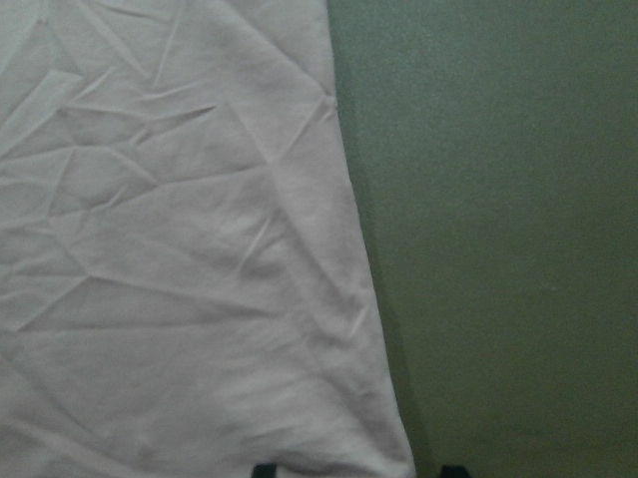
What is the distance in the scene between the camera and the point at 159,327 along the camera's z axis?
160 mm

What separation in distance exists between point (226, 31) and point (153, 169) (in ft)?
0.201

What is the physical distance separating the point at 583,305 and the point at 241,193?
0.123 m

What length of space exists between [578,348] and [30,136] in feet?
0.691

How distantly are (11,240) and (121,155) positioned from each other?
0.050 m

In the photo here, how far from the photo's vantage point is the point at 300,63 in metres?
0.175

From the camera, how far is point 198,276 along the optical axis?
0.534 feet

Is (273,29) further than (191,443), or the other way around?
(273,29)

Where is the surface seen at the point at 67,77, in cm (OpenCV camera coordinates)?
(-9.8, -6.3, 17.9)

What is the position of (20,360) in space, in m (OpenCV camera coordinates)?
(-0.104, 0.043, 0.161)

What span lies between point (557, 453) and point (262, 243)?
0.117m

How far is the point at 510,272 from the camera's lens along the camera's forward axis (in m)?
0.156

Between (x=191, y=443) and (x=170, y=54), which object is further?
(x=170, y=54)

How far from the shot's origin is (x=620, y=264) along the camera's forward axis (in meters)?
0.155

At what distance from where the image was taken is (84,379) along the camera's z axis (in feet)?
0.520

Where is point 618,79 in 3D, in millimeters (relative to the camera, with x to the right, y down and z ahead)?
(109, -58, 167)

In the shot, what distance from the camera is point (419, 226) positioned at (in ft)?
0.529

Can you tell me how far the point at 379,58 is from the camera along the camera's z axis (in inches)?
6.84

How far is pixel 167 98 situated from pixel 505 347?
0.151 m

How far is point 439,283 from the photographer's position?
0.515ft
